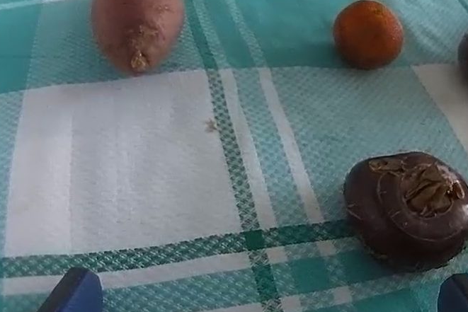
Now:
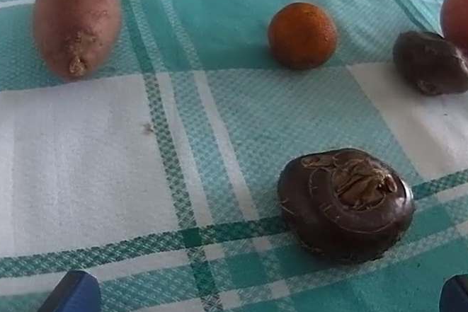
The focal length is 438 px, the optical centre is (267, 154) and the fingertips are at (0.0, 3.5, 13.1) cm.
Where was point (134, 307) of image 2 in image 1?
[192, 309]
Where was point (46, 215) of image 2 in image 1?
[105, 212]
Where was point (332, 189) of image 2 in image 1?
[400, 194]
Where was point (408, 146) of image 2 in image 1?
out of view
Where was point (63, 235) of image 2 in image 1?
[122, 233]
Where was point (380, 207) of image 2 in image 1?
[448, 214]
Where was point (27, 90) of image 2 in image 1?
[86, 84]
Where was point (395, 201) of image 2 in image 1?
[462, 209]
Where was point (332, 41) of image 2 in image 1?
[398, 40]
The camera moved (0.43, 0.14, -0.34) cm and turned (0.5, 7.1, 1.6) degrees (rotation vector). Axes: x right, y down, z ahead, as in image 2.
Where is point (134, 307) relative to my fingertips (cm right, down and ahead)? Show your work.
Same point in image 1: (192, 309)
Lens distortion: too large to triangulate
Estimated depth ≈ 11.6 cm
Right of the camera ≈ -3.8 cm
Down from the camera ≈ 4.4 cm
Offset = (right, down, depth) - fingertips = (-3.8, 4.4, 11.6) - (0.0, 3.5, 13.1) = (-3.8, 0.9, -1.5) cm
Would closing now pinch that exact spot? maybe
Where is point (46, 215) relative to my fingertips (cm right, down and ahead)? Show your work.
Same point in image 1: (105, 212)
Lens distortion: too large to triangulate
Estimated depth ≈ 12.6 cm
Right of the camera ≈ -7.0 cm
Down from the camera ≈ 1.9 cm
Offset = (right, down, depth) - fingertips = (-7.0, 1.9, 12.6) - (0.0, 3.5, 13.1) = (-7.0, -1.6, -0.5) cm
Would closing now pinch that exact spot? no
